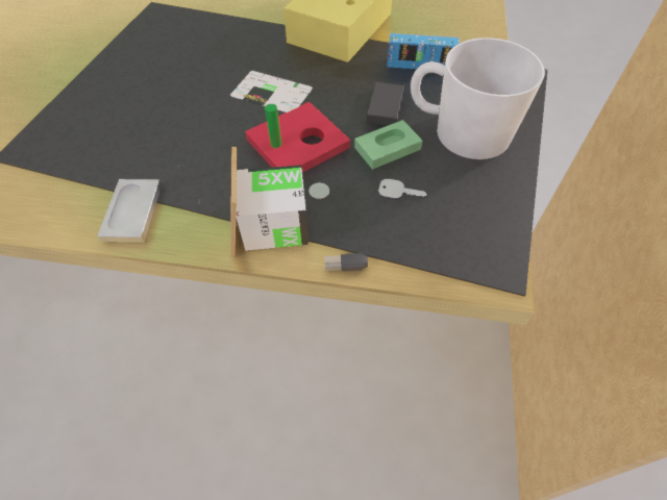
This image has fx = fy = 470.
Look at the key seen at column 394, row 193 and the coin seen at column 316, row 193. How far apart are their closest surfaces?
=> 0.051 m
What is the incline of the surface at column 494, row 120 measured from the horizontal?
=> 86 deg
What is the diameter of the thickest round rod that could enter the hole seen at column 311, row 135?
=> 0.027 m
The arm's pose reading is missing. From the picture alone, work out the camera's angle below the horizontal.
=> 55 deg
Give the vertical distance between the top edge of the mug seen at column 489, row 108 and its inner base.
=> 0.082 m
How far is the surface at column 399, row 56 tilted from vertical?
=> 0 deg
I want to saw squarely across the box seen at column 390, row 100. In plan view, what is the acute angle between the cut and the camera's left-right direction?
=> 13 deg
